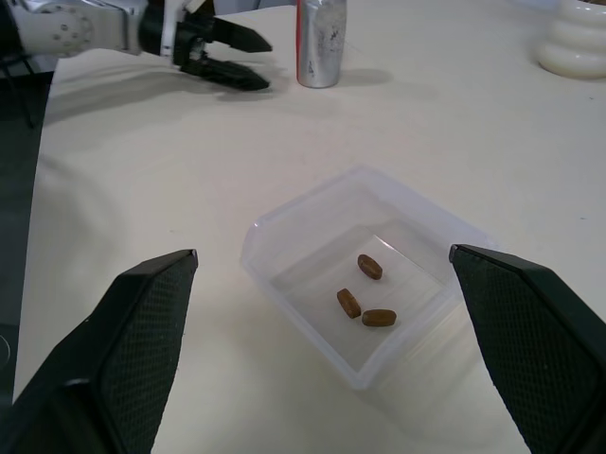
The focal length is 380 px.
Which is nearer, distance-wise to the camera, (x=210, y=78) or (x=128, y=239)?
(x=128, y=239)

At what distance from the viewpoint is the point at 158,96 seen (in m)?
0.435

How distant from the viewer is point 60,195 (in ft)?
1.048

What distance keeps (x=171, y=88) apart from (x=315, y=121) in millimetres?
189

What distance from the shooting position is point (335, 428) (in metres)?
0.180

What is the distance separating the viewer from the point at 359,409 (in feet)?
0.611

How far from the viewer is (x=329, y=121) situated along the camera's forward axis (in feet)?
1.288

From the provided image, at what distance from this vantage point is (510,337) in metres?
0.076

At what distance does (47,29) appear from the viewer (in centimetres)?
35.0

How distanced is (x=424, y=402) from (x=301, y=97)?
34.3 cm

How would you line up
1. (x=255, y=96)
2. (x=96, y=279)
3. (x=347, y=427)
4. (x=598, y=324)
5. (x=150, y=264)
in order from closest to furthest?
(x=598, y=324)
(x=150, y=264)
(x=347, y=427)
(x=96, y=279)
(x=255, y=96)

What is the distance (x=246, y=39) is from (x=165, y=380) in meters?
0.432

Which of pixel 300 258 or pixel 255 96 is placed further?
pixel 255 96

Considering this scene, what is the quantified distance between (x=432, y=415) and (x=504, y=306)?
0.132 m

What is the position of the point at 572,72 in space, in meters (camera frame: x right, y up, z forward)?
(0.338, 0.188, 0.455)

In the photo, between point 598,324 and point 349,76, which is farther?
point 349,76

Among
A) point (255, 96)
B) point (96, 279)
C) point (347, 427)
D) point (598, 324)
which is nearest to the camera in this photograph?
point (598, 324)

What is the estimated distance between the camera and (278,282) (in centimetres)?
24.7

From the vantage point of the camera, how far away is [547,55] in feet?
1.537

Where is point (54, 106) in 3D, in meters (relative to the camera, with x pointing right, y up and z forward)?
(-0.283, 0.138, 0.429)

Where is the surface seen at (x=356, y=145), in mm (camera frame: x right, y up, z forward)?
(56, 78, 361)
